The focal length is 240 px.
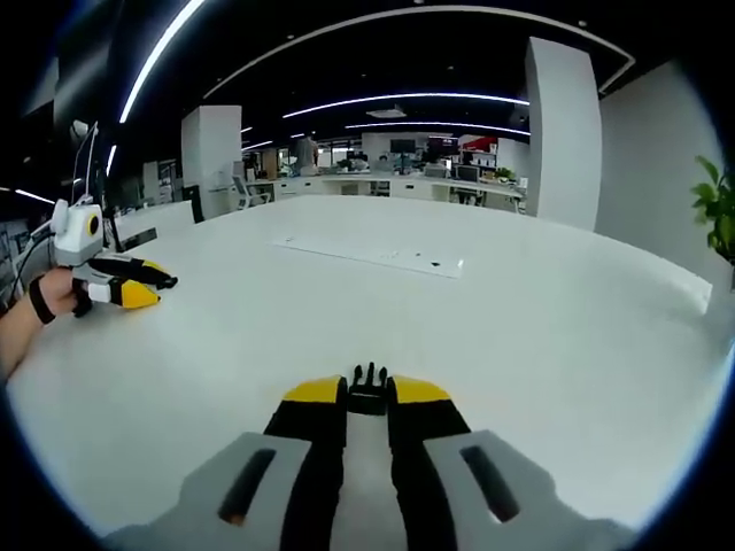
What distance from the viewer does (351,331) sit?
0.160m

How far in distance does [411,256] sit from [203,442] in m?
0.265

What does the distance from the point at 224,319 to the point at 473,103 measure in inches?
219.50

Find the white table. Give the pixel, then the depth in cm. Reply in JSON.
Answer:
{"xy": [552, 344], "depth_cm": 12.8}

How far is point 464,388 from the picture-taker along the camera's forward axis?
0.111m

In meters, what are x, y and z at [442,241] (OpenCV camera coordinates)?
(0.110, -0.051, 0.331)

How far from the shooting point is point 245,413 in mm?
97

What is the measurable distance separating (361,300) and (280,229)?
299 mm

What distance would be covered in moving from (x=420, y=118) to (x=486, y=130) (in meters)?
1.438

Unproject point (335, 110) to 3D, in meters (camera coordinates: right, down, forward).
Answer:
(-0.601, -3.430, 4.121)

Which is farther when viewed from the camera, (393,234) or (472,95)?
(472,95)

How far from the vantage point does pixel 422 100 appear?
3.793 meters

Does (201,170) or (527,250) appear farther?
(201,170)

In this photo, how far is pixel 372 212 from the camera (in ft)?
1.723

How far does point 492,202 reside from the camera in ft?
10.129

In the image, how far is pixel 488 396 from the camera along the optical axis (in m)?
0.103

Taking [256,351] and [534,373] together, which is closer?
[534,373]

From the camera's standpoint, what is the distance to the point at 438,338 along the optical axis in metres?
0.150
